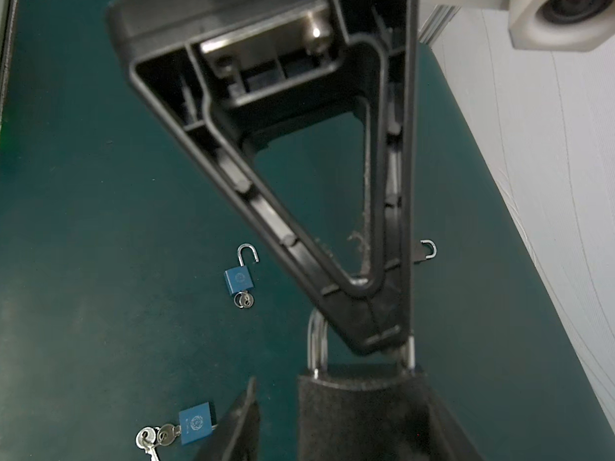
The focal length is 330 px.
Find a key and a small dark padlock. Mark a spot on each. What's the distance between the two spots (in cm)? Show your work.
Key: at (147, 436), depth ≈ 27.4 cm
Small dark padlock: at (364, 409), depth ≈ 7.6 cm
Difference across the image ≈ 20.7 cm
Depth difference = 27.4 − 7.6 = 19.8 cm
Distance = √(difference across the image² + depth difference²) = √(20.7² + 19.8²) = 28.6 cm
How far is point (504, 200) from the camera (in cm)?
64.1
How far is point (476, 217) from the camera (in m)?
0.58
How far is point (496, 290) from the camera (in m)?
0.52
